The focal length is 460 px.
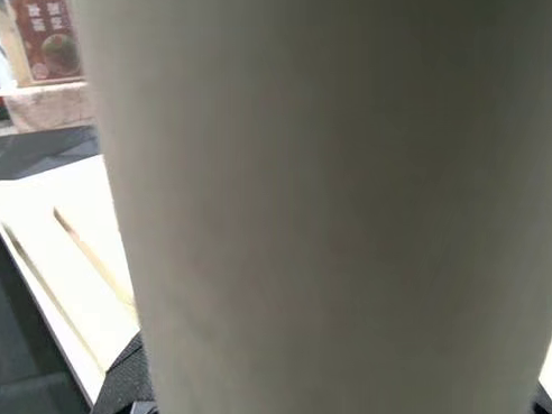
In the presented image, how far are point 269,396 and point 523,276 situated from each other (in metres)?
0.031

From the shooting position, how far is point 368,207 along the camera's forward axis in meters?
0.042

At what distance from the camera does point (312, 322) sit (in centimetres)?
4.7

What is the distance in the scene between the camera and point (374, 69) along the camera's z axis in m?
0.037

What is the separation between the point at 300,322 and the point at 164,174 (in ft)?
0.068

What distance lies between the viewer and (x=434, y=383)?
5.1cm

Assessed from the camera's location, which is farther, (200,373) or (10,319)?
(10,319)

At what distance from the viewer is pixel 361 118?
3.9 centimetres

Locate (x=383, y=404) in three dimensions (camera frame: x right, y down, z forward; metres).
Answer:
(0.012, 0.023, 0.052)

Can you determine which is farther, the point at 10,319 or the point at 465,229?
the point at 10,319

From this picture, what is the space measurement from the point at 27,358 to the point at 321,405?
0.269 metres

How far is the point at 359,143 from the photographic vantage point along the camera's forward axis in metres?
0.040

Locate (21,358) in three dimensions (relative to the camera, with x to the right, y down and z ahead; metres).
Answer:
(-0.153, 0.091, 0.262)

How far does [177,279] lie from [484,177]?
0.033 metres

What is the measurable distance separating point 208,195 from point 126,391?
0.041 meters

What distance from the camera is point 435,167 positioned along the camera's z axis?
0.134ft

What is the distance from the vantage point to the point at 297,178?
0.135 feet

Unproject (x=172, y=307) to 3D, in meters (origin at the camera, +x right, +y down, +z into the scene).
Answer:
(-0.012, 0.012, 0.052)

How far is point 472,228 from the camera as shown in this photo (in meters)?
0.043

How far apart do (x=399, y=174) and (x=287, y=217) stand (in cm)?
1.1
